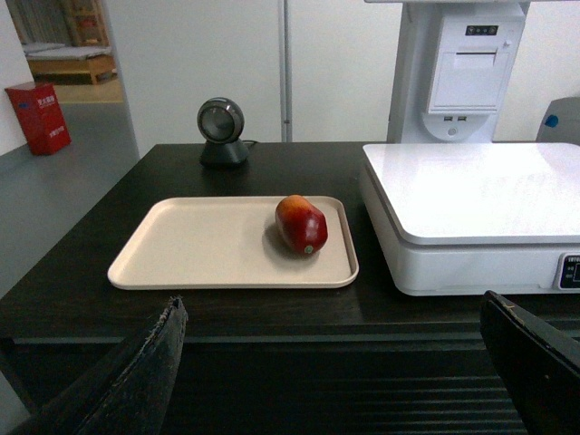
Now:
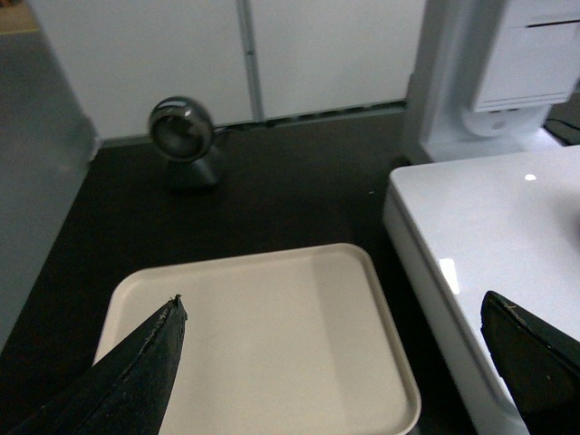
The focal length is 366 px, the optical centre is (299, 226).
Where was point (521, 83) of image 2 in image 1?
[460, 94]
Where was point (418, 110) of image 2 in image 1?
[394, 119]
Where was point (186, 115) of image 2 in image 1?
[226, 108]
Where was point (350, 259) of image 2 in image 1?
[328, 207]
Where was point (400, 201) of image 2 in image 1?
[365, 158]
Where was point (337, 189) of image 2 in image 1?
[330, 175]
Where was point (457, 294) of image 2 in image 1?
[387, 192]
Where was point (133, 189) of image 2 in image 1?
[178, 164]
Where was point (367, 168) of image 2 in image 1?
[356, 166]
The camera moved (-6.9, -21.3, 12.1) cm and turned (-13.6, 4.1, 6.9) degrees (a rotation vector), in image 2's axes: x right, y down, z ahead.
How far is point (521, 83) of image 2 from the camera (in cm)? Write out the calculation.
Match in image 1: (460, 94)
Lens distortion: small
Without the rotation = (460, 94) rotated by (13.6, -4.1, -6.9) degrees = (424, -30)
Parallax in y = -30 − 83 = -113 px
Pixels from centre = -30 − 226 = -256 px
Depth = (focal length × move down − pixels from centre × move ahead) ÷ parallax = (366 × (-21.3) − (-256) × 12.1) ÷ (-113) = (-7795.8 − (-3097.6)) ÷ (-113) = -4698.2 ÷ (-113) = 41.6 cm
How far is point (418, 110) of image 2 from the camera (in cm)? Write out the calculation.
Match in image 1: (394, 119)
Lens distortion: small
Without the rotation = (394, 119) rotated by (13.6, -4.1, -6.9) degrees = (355, 8)
Parallax in y = 8 − 110 = -102 px
Pixels from centre = 8 − 226 = -218 px
Depth = (focal length × move down − pixels from centre × move ahead) ÷ parallax = (366 × (-21.3) − (-218) × 12.1) ÷ (-102) = (-7795.8 − (-2637.8)) ÷ (-102) = -5158 ÷ (-102) = 50.6 cm
